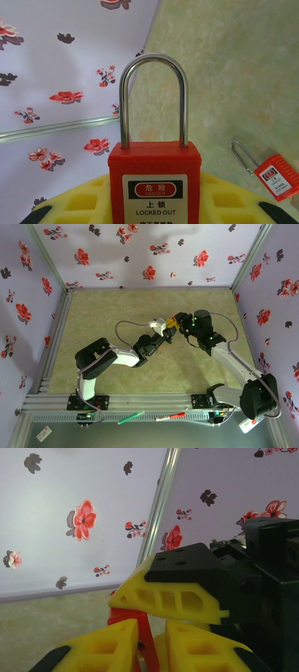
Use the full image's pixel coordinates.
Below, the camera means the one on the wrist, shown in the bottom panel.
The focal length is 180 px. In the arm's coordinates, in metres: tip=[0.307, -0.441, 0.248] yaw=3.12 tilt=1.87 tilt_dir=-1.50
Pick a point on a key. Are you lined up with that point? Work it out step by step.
Key: pixel (140, 632)
Spot straight below the gripper: (151, 617)
Offset right in the picture ≈ -0.003 m
Offset up in the picture ≈ -0.004 m
Picture right, in the arm's axes = (cos(yaw), sin(yaw)) = (cos(3.12), sin(3.12)) = (-1.000, 0.022)
Picture up, in the arm's axes = (-sin(yaw), cos(yaw)) = (-0.022, -1.000)
Move = offset right × picture right + offset up × picture up = -0.003 × (-1.000, 0.022) + (-0.004) × (-0.022, -1.000) = (0.003, 0.004) m
New position = tip + move = (0.307, -0.441) + (0.003, 0.004) = (0.310, -0.437) m
Distance to move = √(0.003² + 0.004²) = 0.005 m
Lined up (within 0.02 m)? 0.005 < 0.02, so yes
